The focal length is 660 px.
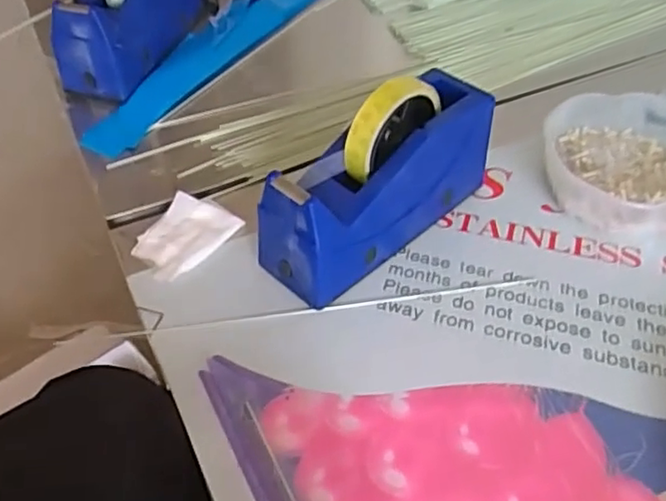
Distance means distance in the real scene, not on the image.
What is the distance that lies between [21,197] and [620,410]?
44.45 inches

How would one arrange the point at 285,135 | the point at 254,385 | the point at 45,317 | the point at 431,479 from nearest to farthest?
the point at 431,479
the point at 254,385
the point at 285,135
the point at 45,317

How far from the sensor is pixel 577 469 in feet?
1.332

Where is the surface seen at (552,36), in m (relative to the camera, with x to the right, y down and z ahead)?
(0.249, -0.242, 0.742)

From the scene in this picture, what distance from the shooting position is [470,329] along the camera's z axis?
479mm

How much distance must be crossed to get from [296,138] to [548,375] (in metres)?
0.318

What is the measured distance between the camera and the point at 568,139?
0.593 meters

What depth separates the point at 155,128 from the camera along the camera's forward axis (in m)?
0.632

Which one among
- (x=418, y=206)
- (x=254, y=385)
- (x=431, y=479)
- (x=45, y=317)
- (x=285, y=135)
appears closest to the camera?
(x=431, y=479)

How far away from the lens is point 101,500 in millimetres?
408

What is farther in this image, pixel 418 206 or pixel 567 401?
pixel 418 206

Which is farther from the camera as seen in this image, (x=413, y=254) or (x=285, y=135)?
(x=285, y=135)

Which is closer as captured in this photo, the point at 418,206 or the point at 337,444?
the point at 337,444

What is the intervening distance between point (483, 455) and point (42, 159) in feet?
3.773

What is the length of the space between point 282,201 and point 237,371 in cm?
12.2

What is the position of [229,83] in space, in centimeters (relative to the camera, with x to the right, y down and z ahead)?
(-10.7, -17.3, 67.8)

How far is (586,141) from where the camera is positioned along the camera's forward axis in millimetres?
593

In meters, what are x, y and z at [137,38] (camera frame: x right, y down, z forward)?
(-0.189, -0.205, 0.634)

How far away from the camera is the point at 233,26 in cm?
74.9

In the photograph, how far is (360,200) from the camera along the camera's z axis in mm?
467

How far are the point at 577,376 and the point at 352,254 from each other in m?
0.177

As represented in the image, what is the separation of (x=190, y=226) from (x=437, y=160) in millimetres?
208

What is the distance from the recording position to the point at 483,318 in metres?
0.486
